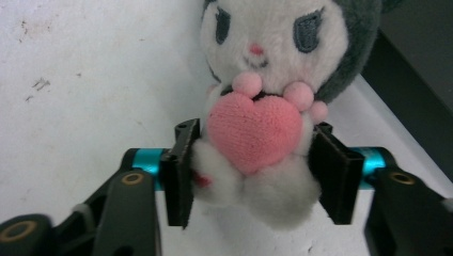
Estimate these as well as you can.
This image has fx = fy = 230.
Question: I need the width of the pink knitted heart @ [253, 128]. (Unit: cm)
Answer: 2.6 cm

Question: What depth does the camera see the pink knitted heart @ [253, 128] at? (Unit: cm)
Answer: 6.7 cm

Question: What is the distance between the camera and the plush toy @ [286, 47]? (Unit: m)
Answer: 0.072 m

